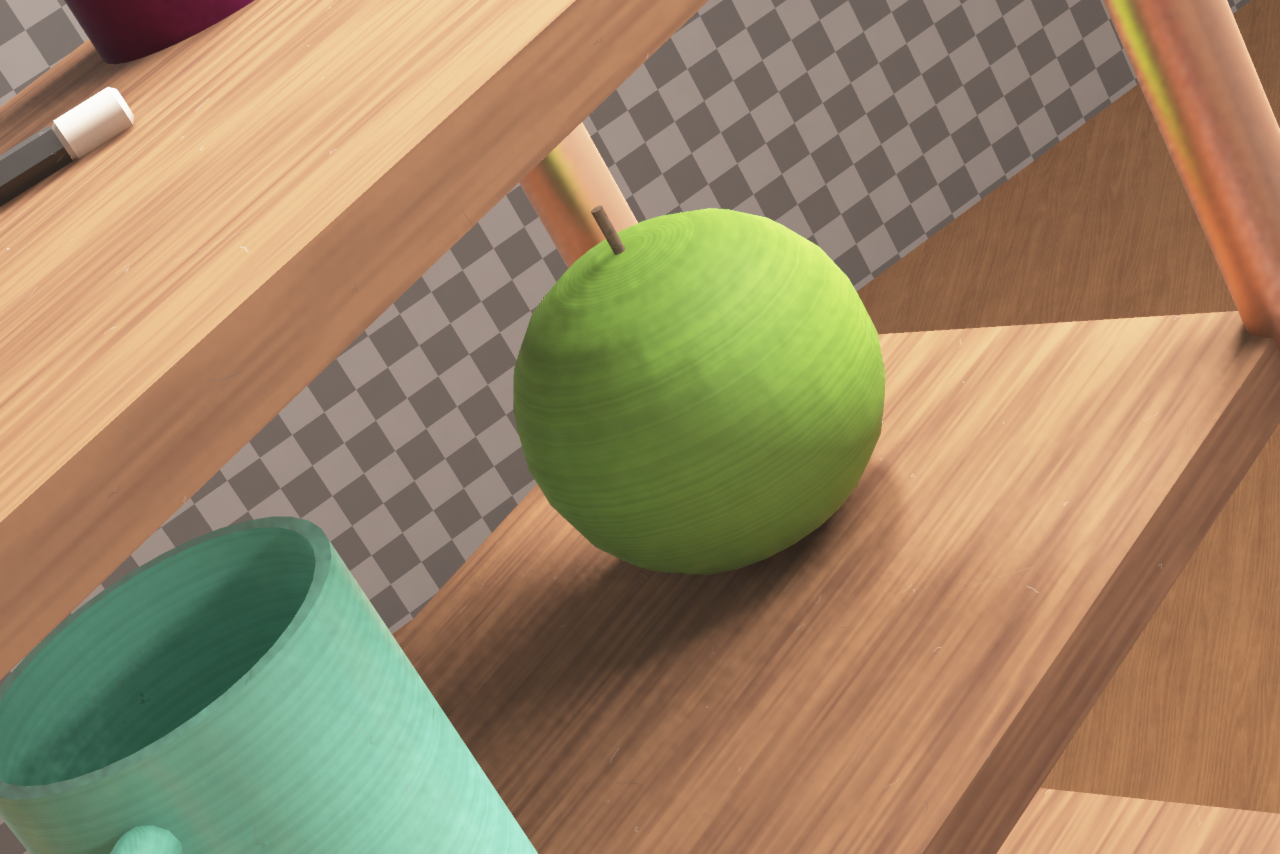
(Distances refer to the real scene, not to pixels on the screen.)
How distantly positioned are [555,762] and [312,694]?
0.096 metres

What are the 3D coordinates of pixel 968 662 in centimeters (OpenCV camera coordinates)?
(5.9, 4.2, 42.6)

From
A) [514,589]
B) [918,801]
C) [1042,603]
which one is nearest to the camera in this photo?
[918,801]

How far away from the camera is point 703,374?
0.448 m

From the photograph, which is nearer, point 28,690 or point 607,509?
point 28,690

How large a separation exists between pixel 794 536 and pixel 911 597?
0.031 metres

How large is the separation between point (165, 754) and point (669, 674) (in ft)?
0.431

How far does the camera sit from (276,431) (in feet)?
11.729

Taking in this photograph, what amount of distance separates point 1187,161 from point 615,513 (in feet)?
0.422

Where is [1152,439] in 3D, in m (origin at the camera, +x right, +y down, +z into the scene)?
(0.099, 0.002, 0.458)

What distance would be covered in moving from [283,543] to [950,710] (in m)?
0.121

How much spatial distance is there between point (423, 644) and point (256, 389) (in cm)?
23.9

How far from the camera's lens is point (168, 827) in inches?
14.63

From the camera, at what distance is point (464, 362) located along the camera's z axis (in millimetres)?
3680

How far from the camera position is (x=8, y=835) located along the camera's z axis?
3.540 meters

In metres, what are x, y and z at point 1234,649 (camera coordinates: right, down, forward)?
(0.678, 0.254, 2.701)

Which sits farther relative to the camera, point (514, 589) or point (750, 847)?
point (514, 589)

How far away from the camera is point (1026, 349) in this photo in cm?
51.1

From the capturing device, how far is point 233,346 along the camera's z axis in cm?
29.6

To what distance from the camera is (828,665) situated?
0.447 meters

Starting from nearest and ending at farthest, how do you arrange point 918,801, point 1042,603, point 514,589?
point 918,801
point 1042,603
point 514,589

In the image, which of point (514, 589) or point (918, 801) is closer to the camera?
point (918, 801)

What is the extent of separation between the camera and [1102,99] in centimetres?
407.2
